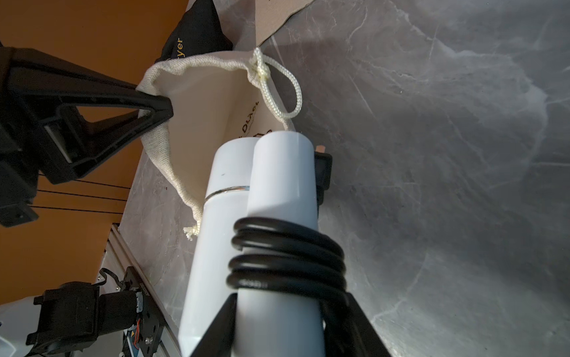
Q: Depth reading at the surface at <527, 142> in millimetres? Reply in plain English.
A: It's roughly 148 millimeters from the lens.
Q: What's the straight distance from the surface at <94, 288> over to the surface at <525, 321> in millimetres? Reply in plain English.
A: Somewhere around 569 millimeters.
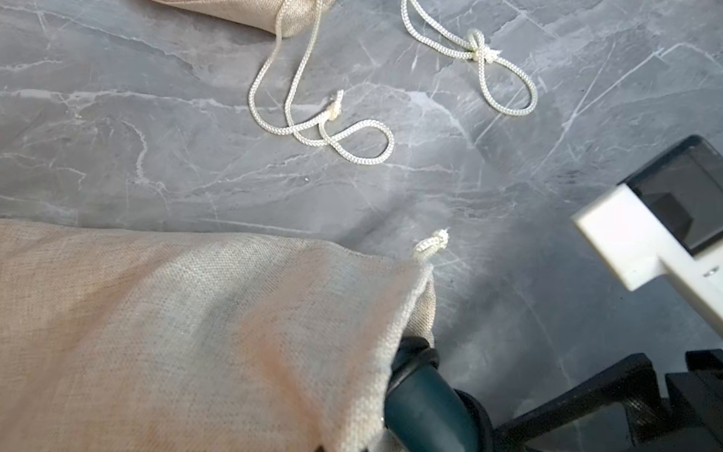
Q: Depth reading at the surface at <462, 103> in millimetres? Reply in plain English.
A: It's roughly 276 millimeters from the lens.
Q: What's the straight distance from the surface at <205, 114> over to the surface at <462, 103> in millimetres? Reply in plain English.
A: Somewhere around 163 millimeters.
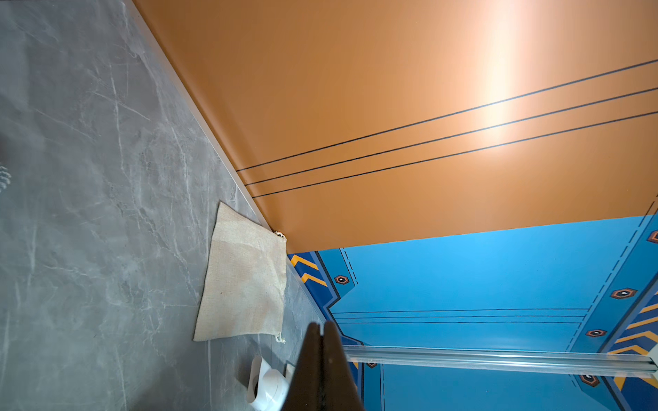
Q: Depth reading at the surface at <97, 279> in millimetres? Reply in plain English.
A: It's roughly 248 millimeters from the lens.
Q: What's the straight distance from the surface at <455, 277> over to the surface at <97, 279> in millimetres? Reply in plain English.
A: Somewhere around 720 millimeters.
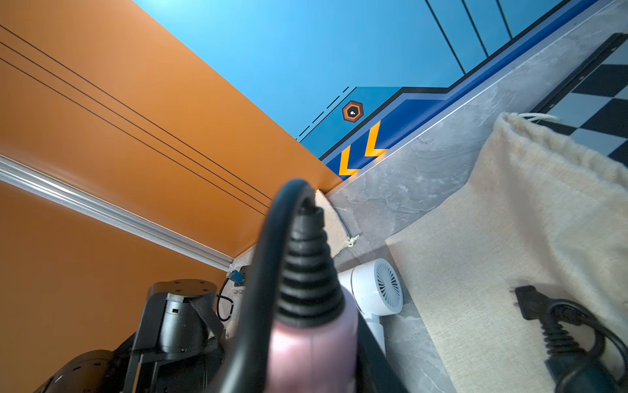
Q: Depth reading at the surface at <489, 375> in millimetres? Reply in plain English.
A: It's roughly 216 millimeters from the lens.
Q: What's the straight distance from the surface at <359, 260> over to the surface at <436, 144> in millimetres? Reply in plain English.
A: Somewhere around 241 millimeters.
